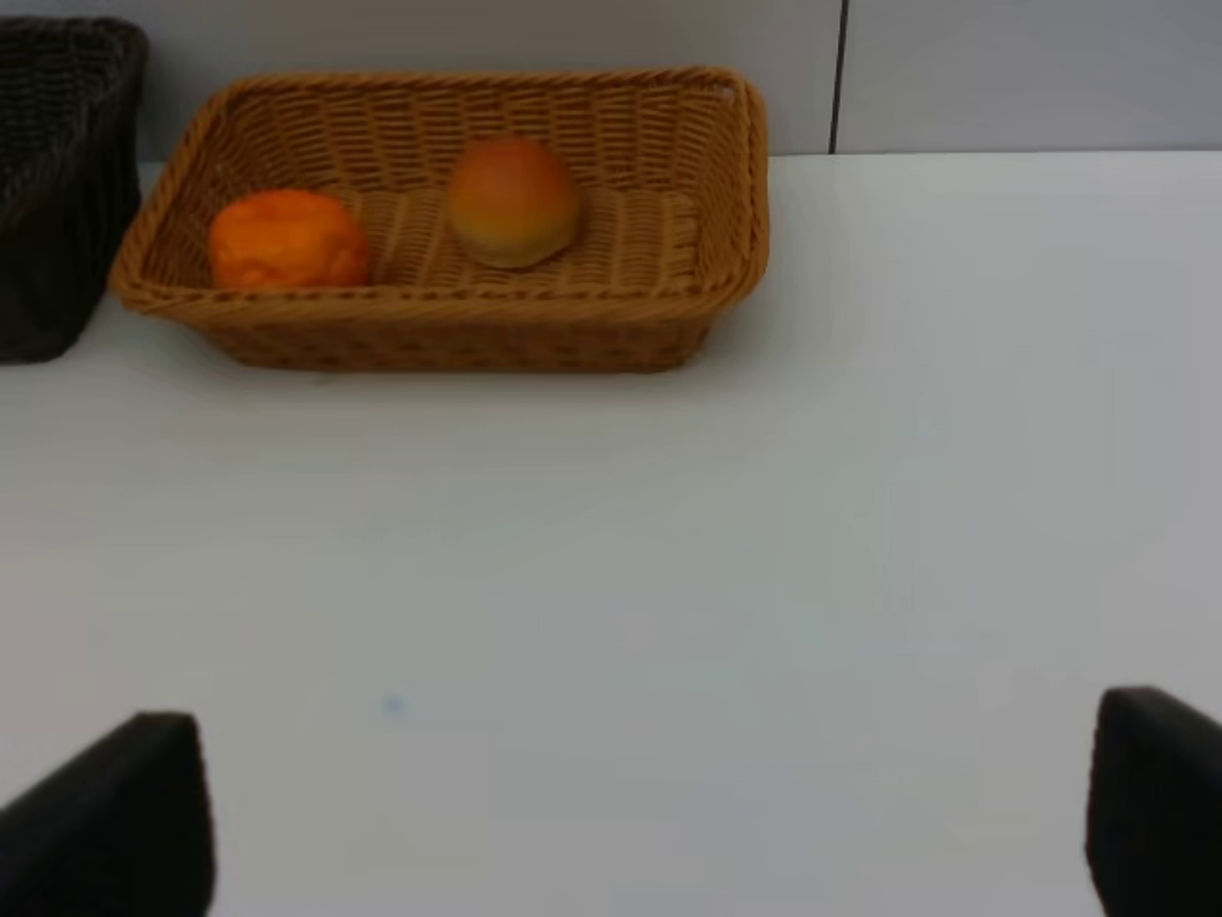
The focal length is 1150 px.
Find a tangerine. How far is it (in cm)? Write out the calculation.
Pixel: (287, 237)
Endpoints: (208, 241), (363, 236)
Size in pixels = sqrt((363 - 208)^2 + (241 - 236)^2) = 155 px
Real size ≈ 6.8 cm
Depth = focal length * real size / size in pixels = 1150 * 6.8 / 155 = 50.5 cm
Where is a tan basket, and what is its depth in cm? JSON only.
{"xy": [663, 148], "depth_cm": 61.9}
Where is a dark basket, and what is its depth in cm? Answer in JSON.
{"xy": [69, 71], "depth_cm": 61.6}
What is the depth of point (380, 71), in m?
0.633
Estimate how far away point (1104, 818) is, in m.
0.117
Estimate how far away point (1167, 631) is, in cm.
42.9
